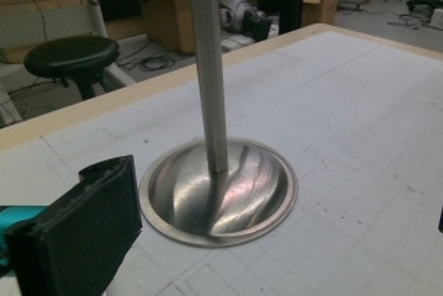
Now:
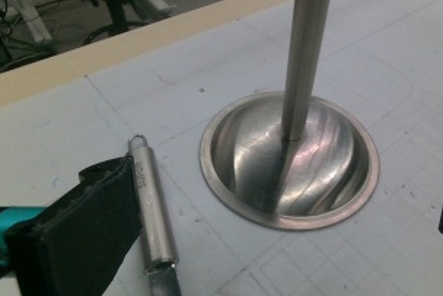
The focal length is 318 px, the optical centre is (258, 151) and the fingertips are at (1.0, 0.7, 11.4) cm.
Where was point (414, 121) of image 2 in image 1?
[330, 152]
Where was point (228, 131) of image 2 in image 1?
[167, 172]
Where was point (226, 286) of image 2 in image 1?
out of view
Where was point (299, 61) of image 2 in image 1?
[208, 103]
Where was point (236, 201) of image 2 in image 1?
[168, 227]
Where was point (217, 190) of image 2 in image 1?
[152, 219]
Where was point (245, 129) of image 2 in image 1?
[183, 169]
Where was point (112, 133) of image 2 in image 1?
[60, 181]
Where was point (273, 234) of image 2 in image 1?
[199, 251]
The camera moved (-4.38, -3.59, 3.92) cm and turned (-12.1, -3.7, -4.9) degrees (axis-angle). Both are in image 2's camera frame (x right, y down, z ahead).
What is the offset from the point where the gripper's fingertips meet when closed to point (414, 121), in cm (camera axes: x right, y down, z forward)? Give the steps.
In image 1: (330, 152)
Lens distortion: small
Without the rotation = (330, 152) rotated by (12.1, 3.7, 4.9) degrees = (356, 91)
Parallax in x = 356 - 414 = -58 px
Pixels from centre = 356 - 258 = 98 px
Depth = (focal length * move right - pixels from centre * move ahead) / parallax = (318 * (-4.38) - 98 * 3.92) / (-58) = (-1392.84 - 384.16) / (-58) = -1777 / (-58) = 30.6 cm
Right of the camera = (x - centre x) * depth / focal length = (414 - 258) * 30.6 / 318 = 15.0 cm
Down from the camera = (y - centre y) * depth / focal length = (121 - 151) * 30.6 / 318 = -2.9 cm
From the fingertips = (right, down, depth) - fingertips = (15.0, -2.9, 30.6) - (1.0, 0.7, 11.4) = (14.0, -3.6, 19.2) cm
Is that point where the fingertips would close? no
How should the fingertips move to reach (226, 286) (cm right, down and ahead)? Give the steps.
In image 1: out of view, so can't triangulate
Depth ~ 19.6 cm
Right of the camera = (x - centre x) * depth / focal length = (226 - 258) * 19.6 / 318 = -2.0 cm
Down from the camera = (y - centre y) * depth / focal length = (286 - 151) * 19.6 / 318 = 8.3 cm
From the fingertips = (right, down, depth) - fingertips = (-2.0, 8.3, 19.6) - (1.0, 0.7, 11.4) = (-3.0, 7.6, 8.2) cm
Is that point where the fingertips would close? no
